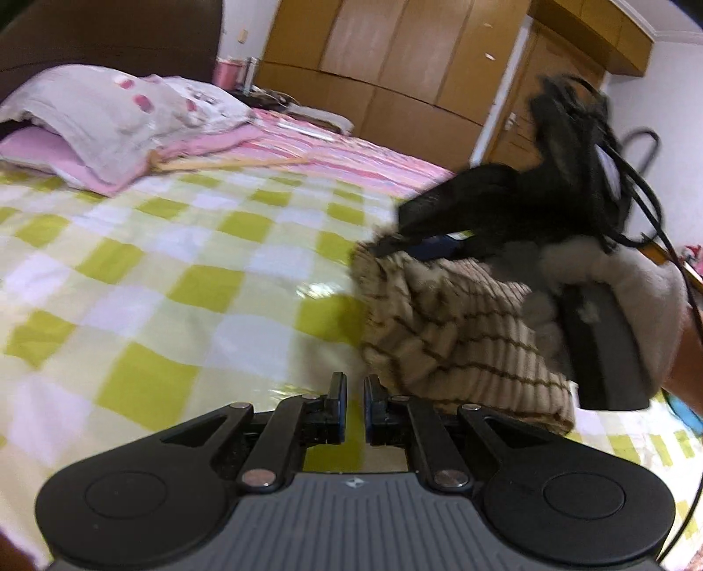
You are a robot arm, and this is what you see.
Assess if the point at (462,334) is at a larger distance from the camera than the spot at (362,115).
No.

Along the viewing direction, how far away is the spot at (435,417)?
3.5 inches.

quick q: the spot at (226,118) under 10 inches from the cam?
No.

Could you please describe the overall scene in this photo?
A black gripper faces a bed or similar surface covered with a yellow-green and white checkered sheet, where a crumpled beige cloth with brown stripes lies. On the right, a gloved hand holds a black device with cables, while pillows, pink bedding and brown wooden panels appear in the background.

Between the spot at (153,295) and the spot at (331,110), how much farther out is the latter?
69.9 inches.

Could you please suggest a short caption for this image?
Gripper facing a crumpled striped cloth

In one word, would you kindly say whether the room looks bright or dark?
Bright

